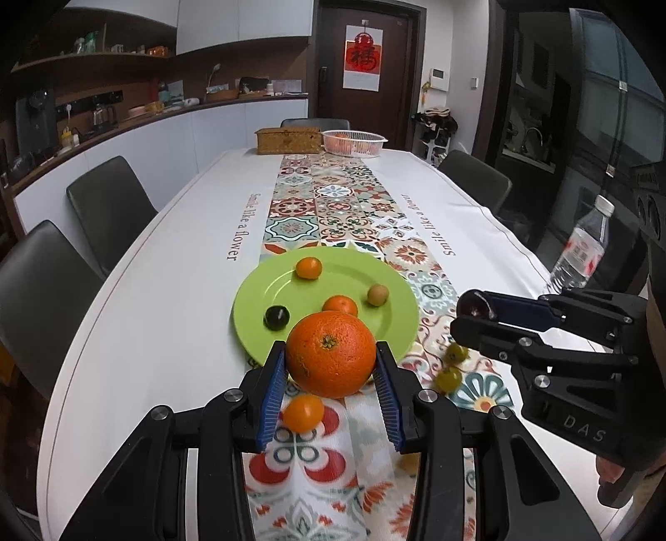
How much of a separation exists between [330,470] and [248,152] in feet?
3.692

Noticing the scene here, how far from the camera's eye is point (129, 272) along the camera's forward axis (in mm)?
353

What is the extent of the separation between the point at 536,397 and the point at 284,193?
0.619 meters

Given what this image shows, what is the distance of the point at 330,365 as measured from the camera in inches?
3.75

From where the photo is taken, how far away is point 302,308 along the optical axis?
12.21 inches

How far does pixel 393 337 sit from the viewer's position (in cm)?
27.0

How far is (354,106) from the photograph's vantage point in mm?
1942

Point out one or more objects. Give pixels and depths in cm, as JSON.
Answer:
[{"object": "table", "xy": [167, 258], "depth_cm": 38.5}, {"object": "patterned runner", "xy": [333, 200], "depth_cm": 57.0}, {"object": "green plate", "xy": [250, 308], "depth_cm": 29.1}]

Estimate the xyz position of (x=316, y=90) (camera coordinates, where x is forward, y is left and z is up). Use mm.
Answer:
(1775, 118, 1679)

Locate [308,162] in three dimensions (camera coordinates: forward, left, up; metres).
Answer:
(0.814, 0.075, 0.415)

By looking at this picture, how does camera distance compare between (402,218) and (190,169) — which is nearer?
(402,218)

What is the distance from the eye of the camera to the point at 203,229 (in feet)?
1.508

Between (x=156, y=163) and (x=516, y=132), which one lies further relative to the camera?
(x=516, y=132)

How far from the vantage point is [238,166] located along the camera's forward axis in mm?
787

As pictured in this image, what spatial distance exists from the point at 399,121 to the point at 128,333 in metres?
2.596

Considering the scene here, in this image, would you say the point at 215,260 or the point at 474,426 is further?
the point at 215,260

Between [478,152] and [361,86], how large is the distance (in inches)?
46.87

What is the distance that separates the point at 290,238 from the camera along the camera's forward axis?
0.438 metres
